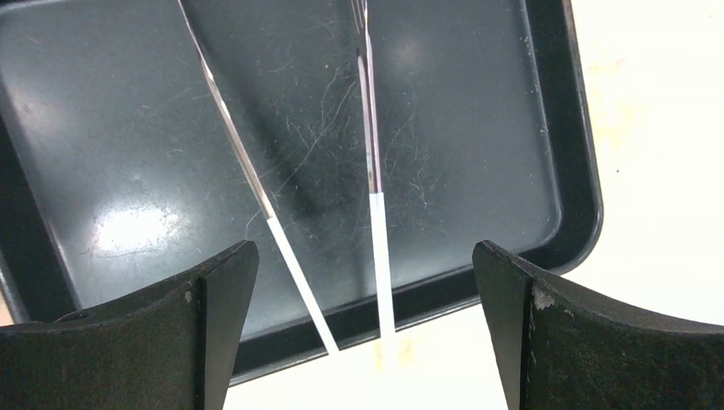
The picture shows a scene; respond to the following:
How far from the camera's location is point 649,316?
76 millimetres

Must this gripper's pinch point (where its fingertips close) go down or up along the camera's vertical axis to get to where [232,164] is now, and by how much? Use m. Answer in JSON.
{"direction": "up", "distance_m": 0.043}

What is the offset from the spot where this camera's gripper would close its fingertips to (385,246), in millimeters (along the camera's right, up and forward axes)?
(11, -5, 63)

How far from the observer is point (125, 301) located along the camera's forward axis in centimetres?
8.6

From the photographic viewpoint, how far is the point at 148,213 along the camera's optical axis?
0.690ft

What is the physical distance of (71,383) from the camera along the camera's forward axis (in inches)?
2.31

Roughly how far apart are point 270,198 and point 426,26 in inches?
5.76

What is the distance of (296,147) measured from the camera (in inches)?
8.81

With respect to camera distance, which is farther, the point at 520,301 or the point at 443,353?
the point at 443,353

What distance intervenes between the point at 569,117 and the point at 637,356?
219 millimetres

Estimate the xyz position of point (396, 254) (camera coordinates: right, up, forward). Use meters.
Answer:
(0.018, -0.029, 0.243)

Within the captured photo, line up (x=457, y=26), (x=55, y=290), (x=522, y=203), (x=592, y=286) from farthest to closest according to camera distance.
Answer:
(x=592, y=286) > (x=522, y=203) > (x=457, y=26) > (x=55, y=290)

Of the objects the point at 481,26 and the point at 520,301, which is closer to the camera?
the point at 520,301

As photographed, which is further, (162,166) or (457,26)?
(457,26)

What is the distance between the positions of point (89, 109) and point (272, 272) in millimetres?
135

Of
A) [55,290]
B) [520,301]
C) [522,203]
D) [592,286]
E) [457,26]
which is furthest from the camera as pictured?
[592,286]

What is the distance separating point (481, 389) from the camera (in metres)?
0.27

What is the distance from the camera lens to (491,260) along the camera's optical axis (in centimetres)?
13.1

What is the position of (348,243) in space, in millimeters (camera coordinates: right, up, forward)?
(-13, -22, 236)

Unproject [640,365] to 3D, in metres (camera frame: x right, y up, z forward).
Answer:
(0.045, -0.025, 0.060)

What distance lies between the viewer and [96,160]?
202 mm

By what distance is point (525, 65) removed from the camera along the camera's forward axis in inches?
9.80

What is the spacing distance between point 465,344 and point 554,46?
20.9cm

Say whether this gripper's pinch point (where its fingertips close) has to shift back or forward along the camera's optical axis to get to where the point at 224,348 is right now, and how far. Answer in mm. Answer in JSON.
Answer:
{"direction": "back", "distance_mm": 32}

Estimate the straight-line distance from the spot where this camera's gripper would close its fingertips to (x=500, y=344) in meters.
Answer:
0.06

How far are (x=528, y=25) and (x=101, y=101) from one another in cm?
26.6

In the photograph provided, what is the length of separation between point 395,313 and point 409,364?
49mm
